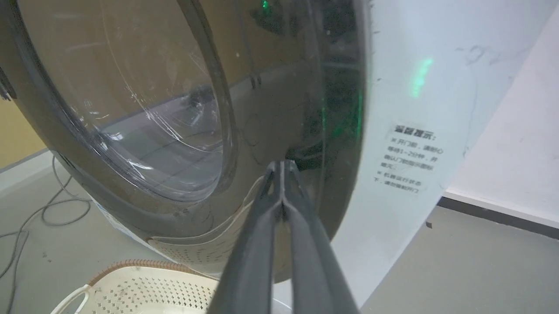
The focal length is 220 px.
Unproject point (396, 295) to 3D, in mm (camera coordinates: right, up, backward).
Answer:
(286, -338, -502)

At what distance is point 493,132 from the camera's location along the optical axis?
54.5 centimetres

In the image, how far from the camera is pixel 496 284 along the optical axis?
52.3cm

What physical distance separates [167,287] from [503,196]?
0.948 m

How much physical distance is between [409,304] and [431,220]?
0.994ft

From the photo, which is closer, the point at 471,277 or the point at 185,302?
the point at 185,302

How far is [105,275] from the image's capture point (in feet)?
1.221

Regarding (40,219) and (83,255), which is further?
(40,219)

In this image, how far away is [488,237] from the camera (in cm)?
64.2

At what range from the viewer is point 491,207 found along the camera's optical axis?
25.67 inches

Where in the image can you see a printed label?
(408, 158)

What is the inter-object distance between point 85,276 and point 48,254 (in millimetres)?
147

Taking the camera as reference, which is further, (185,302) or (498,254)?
(498,254)

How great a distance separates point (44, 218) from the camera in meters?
0.619

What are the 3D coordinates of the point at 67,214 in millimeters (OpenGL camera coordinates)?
(-651, -183, -636)

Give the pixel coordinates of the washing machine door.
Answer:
(131,109)

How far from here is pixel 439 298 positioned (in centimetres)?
49.9

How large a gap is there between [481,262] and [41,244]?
1.233 m

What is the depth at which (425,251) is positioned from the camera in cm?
59.9
